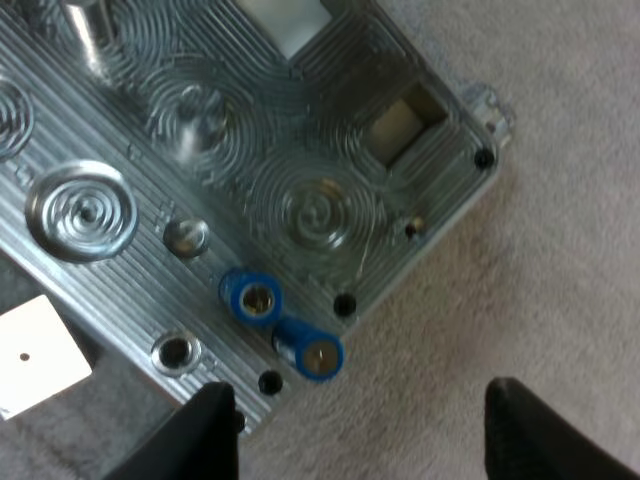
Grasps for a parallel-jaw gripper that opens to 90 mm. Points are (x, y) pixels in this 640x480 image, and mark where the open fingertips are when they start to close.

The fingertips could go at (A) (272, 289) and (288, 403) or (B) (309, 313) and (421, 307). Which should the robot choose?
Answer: A

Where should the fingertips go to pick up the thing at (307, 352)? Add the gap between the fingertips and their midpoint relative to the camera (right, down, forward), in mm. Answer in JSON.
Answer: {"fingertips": [[260, 382], [327, 295]], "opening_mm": 43, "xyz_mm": [-13, 35, 243]}

